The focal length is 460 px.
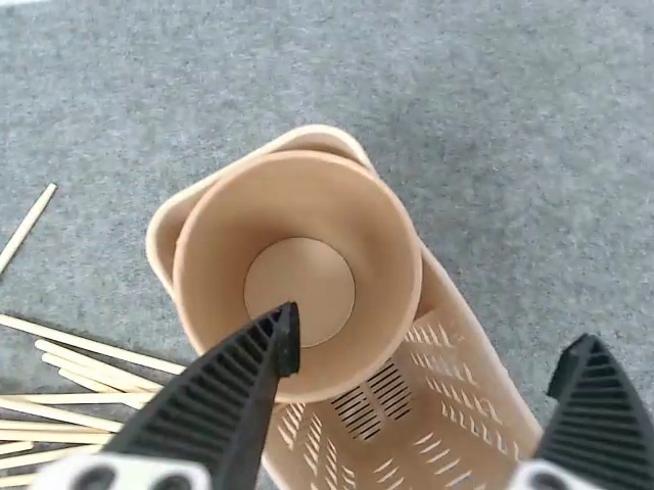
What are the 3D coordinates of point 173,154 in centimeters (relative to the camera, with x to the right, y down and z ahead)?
(-11.4, -6.3, 32.2)

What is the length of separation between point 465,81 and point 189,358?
0.896ft

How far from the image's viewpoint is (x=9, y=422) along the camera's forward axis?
27.8cm

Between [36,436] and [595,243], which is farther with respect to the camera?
[595,243]

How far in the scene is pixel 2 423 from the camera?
277 mm

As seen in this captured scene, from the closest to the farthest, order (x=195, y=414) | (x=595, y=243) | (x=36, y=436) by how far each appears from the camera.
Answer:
(x=195, y=414) → (x=36, y=436) → (x=595, y=243)

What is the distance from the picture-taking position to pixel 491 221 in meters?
0.315

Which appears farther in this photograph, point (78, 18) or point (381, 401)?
point (78, 18)

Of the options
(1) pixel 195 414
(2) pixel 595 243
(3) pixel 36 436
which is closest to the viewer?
(1) pixel 195 414

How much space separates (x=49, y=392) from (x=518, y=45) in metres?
0.400

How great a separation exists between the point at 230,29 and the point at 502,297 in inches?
10.84

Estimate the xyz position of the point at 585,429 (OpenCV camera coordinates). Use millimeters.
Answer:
(46, 34, 85)

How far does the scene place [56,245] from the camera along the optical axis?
305 mm

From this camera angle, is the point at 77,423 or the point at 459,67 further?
the point at 459,67

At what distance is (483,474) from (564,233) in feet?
0.625

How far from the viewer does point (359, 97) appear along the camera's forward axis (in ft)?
1.101

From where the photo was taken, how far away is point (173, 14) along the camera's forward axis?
348 millimetres

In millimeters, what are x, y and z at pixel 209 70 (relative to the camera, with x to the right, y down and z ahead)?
(-93, -128, 337)

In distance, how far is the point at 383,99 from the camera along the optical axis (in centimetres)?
33.6

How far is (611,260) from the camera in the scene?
31.0 centimetres

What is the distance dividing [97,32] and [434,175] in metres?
0.270

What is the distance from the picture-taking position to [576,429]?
0.281 feet

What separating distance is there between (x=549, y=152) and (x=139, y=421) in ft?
1.058
